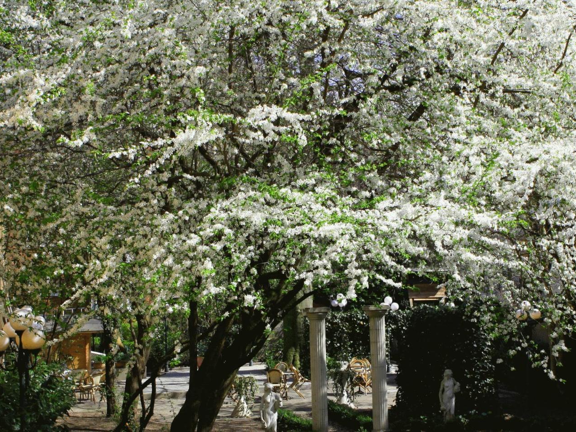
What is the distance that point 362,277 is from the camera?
6241mm

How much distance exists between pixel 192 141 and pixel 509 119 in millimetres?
4292

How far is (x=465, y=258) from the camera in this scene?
6.35 metres

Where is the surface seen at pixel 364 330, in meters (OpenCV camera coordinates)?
(2.41, 3.61, 18.82)

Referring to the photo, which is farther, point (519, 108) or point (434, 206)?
point (519, 108)

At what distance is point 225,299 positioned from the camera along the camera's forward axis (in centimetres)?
715

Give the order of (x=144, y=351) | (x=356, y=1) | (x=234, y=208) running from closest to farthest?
(x=234, y=208) → (x=356, y=1) → (x=144, y=351)

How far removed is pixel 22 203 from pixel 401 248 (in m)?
4.26

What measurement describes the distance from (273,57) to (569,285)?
4730mm

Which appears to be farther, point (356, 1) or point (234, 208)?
point (356, 1)

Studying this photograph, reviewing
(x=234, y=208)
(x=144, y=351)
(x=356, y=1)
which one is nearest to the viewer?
(x=234, y=208)

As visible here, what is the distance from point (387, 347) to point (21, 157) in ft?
46.0

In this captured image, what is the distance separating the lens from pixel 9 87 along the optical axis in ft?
21.6

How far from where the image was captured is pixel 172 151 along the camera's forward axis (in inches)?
231

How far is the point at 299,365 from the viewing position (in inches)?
685

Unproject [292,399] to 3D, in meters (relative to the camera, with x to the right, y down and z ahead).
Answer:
(0.11, 4.61, 14.96)

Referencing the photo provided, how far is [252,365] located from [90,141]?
56.6ft

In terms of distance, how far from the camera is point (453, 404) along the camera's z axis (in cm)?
1044

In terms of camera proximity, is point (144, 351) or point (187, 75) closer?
point (187, 75)

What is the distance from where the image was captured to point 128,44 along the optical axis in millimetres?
6460

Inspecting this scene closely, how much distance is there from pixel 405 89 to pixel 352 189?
1612 mm

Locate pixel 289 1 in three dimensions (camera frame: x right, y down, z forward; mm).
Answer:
(22, -2605, 7242)

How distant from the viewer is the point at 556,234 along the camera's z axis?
7326 millimetres
